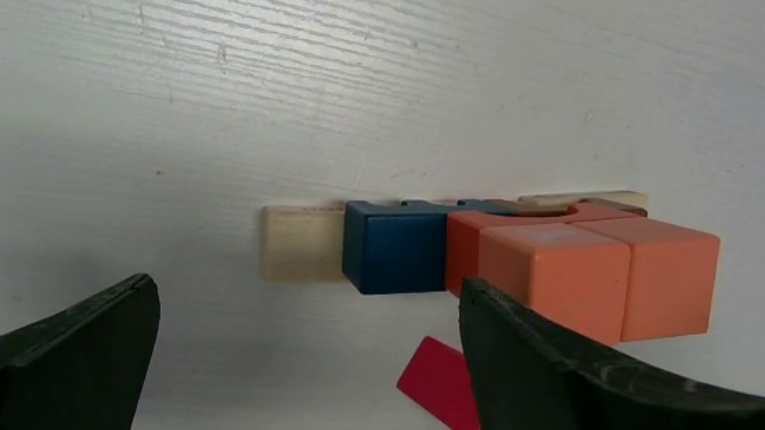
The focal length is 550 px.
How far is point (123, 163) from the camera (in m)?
0.211
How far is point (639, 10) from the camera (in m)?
0.245
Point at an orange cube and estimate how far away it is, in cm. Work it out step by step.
Location: (673, 277)
Endpoints: (645, 219), (656, 338)
Size in the image = √((656 − 645)² + (338 − 219)²) = 120 px
Real size ≈ 3.6 cm
Depth = focal length × real size / size in the image = 550 × 3.6 / 120 = 16.5 cm
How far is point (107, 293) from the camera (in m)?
0.125
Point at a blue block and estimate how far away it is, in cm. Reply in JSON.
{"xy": [393, 244], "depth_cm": 19.4}
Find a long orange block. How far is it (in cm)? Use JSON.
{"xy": [464, 226], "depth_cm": 18.2}
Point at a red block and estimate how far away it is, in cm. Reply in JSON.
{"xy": [436, 380], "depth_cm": 25.1}
